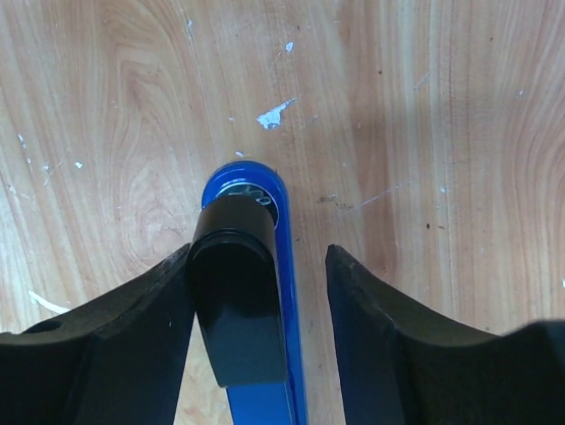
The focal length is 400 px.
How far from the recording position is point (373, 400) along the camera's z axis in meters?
0.083

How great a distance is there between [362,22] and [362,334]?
11.9cm

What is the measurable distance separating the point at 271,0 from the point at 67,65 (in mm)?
86

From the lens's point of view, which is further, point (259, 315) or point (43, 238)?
point (43, 238)

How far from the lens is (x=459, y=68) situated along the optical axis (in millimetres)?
158

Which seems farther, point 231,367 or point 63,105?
point 63,105

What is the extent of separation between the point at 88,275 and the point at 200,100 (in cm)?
9.9

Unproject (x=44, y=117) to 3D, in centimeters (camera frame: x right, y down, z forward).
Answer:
(-10.0, -4.0, 16.4)

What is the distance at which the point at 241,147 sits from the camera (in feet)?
0.551

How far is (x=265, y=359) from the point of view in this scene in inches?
5.39

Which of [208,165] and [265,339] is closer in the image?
[265,339]

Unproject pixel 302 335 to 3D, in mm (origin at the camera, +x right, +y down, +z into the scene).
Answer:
(10, 61, 197)

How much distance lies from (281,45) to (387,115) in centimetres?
5.2

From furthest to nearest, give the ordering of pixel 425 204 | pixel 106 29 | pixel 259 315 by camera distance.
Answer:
pixel 425 204
pixel 106 29
pixel 259 315

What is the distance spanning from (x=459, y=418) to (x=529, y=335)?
2.1cm

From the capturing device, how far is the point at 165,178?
17.2 cm

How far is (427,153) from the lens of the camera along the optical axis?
169 millimetres

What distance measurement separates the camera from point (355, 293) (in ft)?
0.328

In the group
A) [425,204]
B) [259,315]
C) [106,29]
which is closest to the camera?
[259,315]

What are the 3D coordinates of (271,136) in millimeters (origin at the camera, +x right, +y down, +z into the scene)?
(-5, -32, 166)

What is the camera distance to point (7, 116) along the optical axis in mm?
164

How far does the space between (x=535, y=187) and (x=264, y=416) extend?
151 mm

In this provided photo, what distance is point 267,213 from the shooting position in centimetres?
13.7
